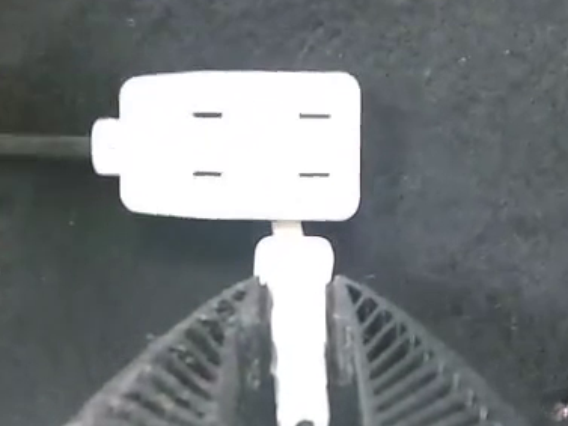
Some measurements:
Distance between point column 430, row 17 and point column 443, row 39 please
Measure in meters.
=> Best guess: 0.006 m.
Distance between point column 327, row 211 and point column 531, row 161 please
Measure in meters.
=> Best guess: 0.055 m.
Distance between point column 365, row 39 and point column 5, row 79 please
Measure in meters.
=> Best guess: 0.081 m.
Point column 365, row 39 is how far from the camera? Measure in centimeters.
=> The camera is 15.5 cm from point column 365, row 39.
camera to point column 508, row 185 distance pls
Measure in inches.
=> It's about 6.1 in away.
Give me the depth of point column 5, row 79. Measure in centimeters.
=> It's about 15.9 cm away.
